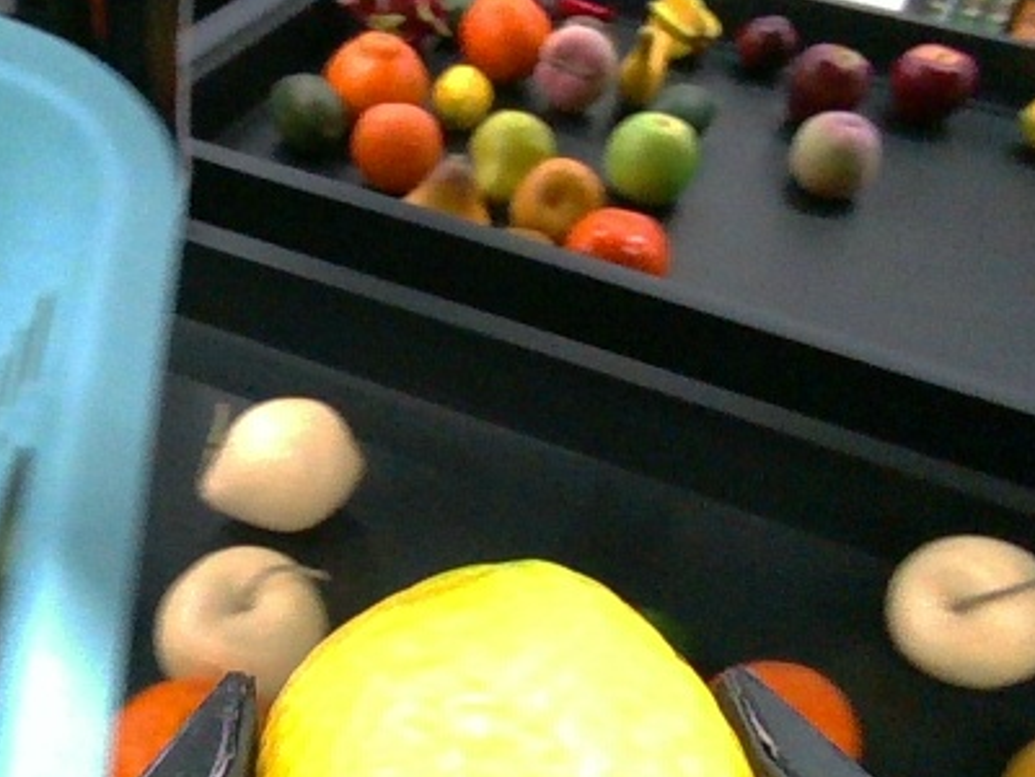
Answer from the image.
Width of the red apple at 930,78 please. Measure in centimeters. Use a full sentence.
The true width of the red apple at 930,78 is 8.5 cm.

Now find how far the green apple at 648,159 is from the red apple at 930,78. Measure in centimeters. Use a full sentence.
A string stretched from the red apple at 930,78 to the green apple at 648,159 would measure 40.1 cm.

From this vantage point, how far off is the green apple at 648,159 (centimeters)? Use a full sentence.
The estimated depth of the green apple at 648,159 from the camera is 91.2 cm.

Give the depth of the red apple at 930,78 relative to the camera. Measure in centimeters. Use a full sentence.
The distance between the lens and the red apple at 930,78 is 107.6 cm.

